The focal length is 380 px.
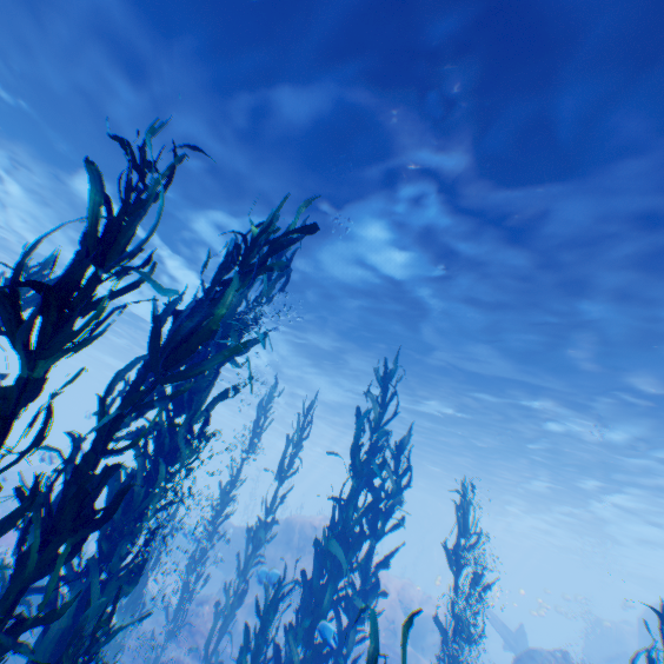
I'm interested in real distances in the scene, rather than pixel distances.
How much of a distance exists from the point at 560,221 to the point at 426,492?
48267mm

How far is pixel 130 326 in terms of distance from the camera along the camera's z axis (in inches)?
1131

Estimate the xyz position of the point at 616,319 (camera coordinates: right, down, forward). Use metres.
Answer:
(7.51, -0.34, 10.17)

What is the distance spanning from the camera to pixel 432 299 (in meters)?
12.2

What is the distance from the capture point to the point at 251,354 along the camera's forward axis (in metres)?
24.2

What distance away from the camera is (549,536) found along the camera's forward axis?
45.5 meters

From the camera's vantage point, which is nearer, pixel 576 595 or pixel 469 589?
pixel 469 589

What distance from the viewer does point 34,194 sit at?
50.1 feet

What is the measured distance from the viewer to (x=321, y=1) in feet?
19.9

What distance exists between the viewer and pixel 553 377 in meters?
13.8

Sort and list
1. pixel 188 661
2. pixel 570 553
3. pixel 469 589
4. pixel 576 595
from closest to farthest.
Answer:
pixel 469 589 < pixel 188 661 < pixel 576 595 < pixel 570 553

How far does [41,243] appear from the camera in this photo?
239cm

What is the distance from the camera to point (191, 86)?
826 cm

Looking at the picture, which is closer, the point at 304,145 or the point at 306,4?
the point at 306,4

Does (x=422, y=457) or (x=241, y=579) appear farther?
(x=422, y=457)

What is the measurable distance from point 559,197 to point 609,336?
5.33 meters

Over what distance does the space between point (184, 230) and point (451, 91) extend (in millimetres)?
10342

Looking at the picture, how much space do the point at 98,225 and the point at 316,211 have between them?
27.4 feet

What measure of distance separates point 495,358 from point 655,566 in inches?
1667

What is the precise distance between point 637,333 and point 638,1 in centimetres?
813

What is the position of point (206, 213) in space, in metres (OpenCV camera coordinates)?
(-4.16, -3.92, 12.29)

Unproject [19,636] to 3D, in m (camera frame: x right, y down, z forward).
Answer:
(-2.23, 2.16, 2.65)

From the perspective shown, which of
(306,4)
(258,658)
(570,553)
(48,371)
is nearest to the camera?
(48,371)
